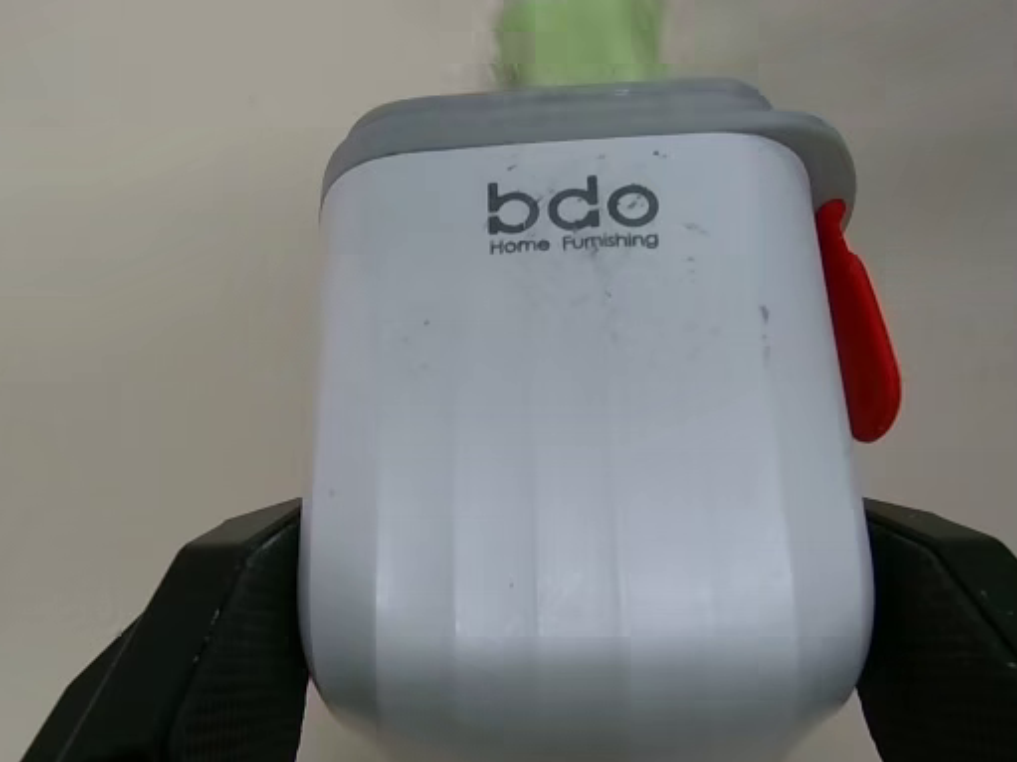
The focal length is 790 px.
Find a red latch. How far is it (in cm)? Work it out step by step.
Pixel: (854, 329)
Edges: (840, 202), (881, 437)
Apparent size = √((881 − 840)² + (437 − 202)²) = 239 px
Physical size ≈ 3.1 cm
Distance = focal length × physical size / apparent size = 790 × 3.1 / 239 = 10.2 cm
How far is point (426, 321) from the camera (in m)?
0.085
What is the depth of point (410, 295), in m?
0.086
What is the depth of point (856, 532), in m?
0.078
